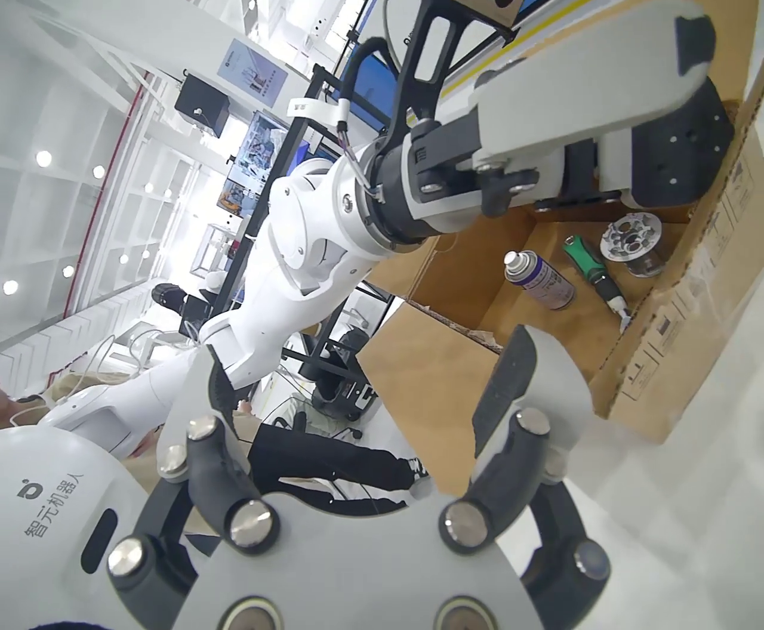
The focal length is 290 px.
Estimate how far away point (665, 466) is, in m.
0.256
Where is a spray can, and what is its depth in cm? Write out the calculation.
Pixel: (526, 269)
Edges: (528, 293), (548, 264)
Apparent span = √((548 − 528)² + (293 − 264)²) = 35 px
Physical span ≈ 4.3 cm
Depth = focal length × physical span / apparent span = 290 × 4.3 / 35 = 35.6 cm
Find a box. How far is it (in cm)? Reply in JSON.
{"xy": [425, 361], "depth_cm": 33.3}
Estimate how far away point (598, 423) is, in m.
0.320
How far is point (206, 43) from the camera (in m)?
2.617
